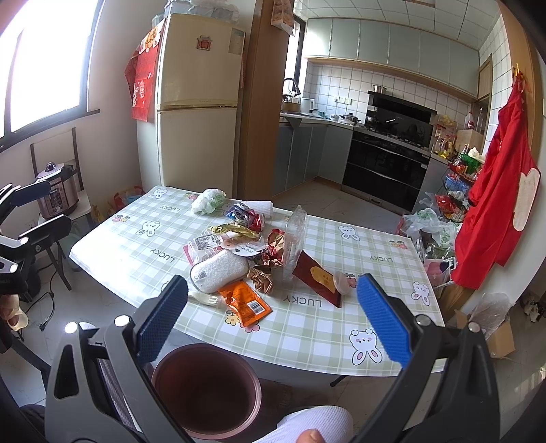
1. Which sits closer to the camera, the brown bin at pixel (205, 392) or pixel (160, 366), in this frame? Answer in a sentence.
It's pixel (160, 366).
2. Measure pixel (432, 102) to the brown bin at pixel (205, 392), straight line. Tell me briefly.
Around 3.185 meters.
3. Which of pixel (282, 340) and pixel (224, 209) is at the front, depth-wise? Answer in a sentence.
That's pixel (282, 340).
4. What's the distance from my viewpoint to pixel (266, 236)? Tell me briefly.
Roughly 0.686 meters from the viewpoint.
